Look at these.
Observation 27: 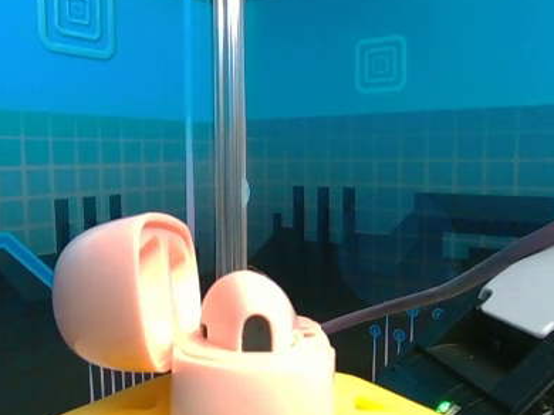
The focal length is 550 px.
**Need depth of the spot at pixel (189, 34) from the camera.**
around 0.850 m

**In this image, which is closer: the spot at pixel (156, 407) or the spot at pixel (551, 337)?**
the spot at pixel (156, 407)

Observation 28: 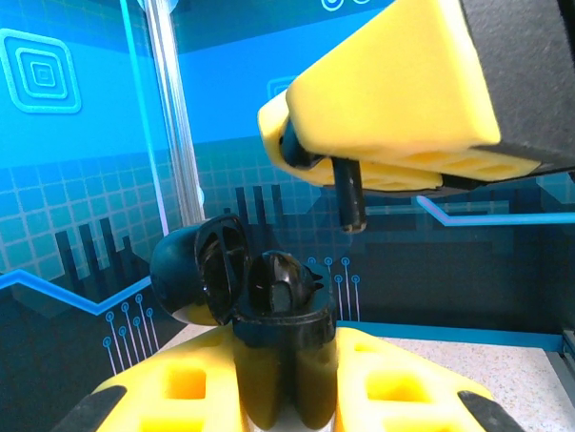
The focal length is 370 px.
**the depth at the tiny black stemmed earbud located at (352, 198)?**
around 0.081 m

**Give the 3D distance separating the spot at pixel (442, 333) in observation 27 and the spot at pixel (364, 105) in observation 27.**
around 0.623 m

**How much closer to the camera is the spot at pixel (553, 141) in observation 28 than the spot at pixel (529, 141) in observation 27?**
0.610 m

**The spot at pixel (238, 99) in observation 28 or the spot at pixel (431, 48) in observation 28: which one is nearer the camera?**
the spot at pixel (431, 48) in observation 28

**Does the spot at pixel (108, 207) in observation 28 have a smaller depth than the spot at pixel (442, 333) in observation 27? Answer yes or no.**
no

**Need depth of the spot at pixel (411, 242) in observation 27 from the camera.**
around 0.778 m

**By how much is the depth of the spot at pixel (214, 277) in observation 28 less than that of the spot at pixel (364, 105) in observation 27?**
0.717 m

